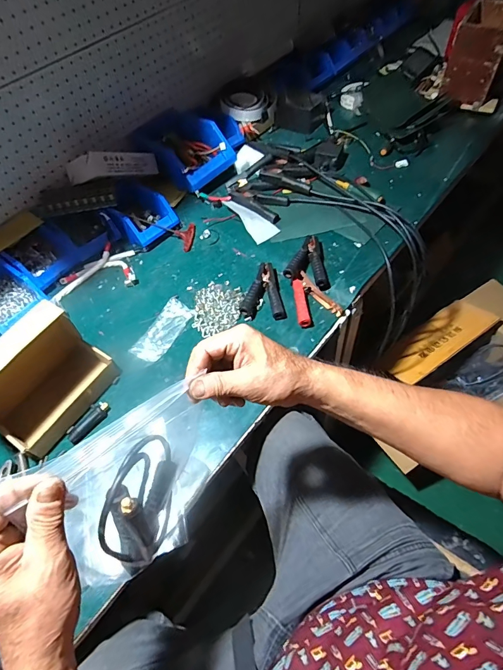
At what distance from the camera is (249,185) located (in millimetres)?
960

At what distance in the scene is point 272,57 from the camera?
1187 millimetres

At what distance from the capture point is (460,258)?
2.06 m

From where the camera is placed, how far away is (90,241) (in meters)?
0.85

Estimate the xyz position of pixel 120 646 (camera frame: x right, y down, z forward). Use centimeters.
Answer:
(-18.5, 44.0, 53.3)

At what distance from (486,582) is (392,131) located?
1065 millimetres

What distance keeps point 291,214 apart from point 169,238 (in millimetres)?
300

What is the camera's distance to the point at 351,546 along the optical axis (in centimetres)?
51.4

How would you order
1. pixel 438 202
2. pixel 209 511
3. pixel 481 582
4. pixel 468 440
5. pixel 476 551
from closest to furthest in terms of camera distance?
pixel 481 582 → pixel 468 440 → pixel 476 551 → pixel 438 202 → pixel 209 511

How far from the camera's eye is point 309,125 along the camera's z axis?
1.08 meters

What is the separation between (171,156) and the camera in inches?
36.66

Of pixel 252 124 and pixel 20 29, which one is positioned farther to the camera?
pixel 252 124

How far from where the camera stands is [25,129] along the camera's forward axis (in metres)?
0.80

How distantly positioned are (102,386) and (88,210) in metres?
0.43

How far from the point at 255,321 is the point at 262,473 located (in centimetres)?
28.3

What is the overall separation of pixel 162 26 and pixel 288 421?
968mm

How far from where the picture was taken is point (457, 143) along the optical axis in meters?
1.02

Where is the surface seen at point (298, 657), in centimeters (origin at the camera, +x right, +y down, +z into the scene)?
(4.5, 31.2, 36.8)

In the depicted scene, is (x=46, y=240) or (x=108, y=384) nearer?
(x=108, y=384)

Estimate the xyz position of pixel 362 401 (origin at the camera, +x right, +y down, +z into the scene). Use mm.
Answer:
(110, 66, 380)

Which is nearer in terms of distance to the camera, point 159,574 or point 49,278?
point 49,278

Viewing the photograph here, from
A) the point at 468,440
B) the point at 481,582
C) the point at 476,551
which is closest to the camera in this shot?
the point at 481,582

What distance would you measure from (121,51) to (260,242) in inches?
21.31
